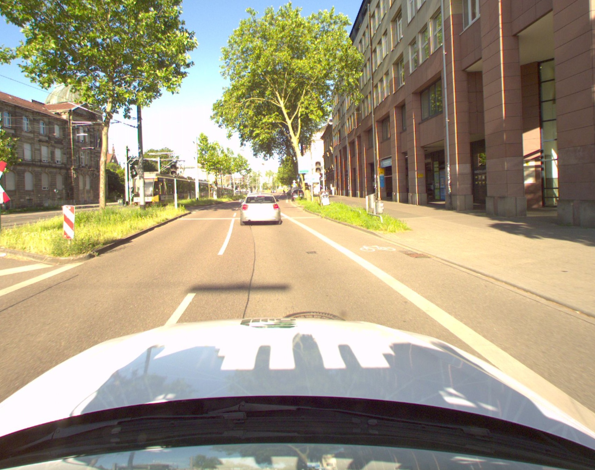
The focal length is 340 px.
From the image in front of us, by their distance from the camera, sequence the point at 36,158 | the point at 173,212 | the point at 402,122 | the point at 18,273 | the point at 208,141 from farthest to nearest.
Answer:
1. the point at 36,158
2. the point at 208,141
3. the point at 402,122
4. the point at 173,212
5. the point at 18,273

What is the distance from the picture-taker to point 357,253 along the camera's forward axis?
27.6ft

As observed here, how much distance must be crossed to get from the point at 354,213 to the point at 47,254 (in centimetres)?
1127

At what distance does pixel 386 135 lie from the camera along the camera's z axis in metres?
31.3

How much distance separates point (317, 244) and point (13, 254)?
7723 millimetres

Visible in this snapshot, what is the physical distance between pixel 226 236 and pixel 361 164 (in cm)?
3255

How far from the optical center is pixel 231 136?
30561mm

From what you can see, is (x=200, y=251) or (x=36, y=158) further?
(x=36, y=158)

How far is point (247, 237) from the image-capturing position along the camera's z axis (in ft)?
36.1

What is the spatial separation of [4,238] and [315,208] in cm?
1539

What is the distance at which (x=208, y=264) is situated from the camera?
7.11 meters

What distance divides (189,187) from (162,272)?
38.1m

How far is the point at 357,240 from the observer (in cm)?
1041

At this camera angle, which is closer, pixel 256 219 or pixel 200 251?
pixel 200 251

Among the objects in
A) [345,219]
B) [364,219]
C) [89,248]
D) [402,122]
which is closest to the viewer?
[89,248]

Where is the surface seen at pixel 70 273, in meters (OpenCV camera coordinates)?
(-4.36, 0.74, 6.25)

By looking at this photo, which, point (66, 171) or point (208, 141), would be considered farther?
point (66, 171)

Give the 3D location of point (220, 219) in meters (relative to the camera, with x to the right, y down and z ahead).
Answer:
(-4.05, -0.82, 17.67)

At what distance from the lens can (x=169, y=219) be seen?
16.6 metres

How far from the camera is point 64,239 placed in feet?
24.7

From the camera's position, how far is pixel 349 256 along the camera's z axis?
7.95 meters

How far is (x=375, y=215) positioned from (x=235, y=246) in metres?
6.53

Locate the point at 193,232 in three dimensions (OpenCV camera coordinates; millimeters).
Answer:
(-3878, -105, 12364)
